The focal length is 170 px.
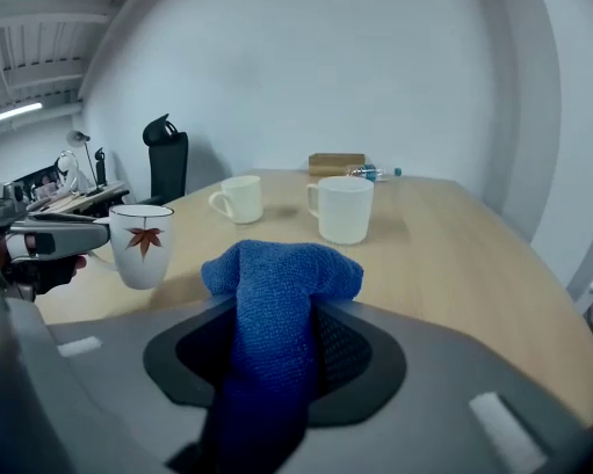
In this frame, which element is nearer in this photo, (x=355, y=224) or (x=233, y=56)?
(x=355, y=224)

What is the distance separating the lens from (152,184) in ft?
3.037

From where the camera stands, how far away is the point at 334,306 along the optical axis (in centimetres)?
9.0

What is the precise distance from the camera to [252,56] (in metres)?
0.558

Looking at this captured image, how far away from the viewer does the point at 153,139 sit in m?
0.757

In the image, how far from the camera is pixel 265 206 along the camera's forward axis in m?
0.440

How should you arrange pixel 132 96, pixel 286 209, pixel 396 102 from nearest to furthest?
pixel 286 209, pixel 396 102, pixel 132 96

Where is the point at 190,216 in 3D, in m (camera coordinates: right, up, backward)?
(-0.278, 0.049, -0.413)

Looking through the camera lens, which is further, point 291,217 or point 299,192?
point 299,192

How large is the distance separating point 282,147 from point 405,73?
2.018 ft

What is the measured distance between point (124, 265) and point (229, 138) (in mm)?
932

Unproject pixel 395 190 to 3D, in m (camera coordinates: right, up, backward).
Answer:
(0.305, 0.134, -0.494)

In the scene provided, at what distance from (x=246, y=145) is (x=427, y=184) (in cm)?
85.4

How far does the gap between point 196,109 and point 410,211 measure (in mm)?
1212

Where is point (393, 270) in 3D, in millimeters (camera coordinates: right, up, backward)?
(133, -48, -230)

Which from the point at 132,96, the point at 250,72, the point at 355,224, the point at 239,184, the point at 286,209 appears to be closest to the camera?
the point at 355,224

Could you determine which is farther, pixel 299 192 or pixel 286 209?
pixel 299 192

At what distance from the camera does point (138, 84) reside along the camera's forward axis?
2.664 feet

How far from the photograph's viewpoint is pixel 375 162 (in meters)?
0.661

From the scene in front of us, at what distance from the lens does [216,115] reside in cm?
79.1

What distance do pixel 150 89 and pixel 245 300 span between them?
1777mm

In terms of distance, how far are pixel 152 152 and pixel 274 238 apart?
1.173 metres

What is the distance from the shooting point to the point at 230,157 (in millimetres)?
911
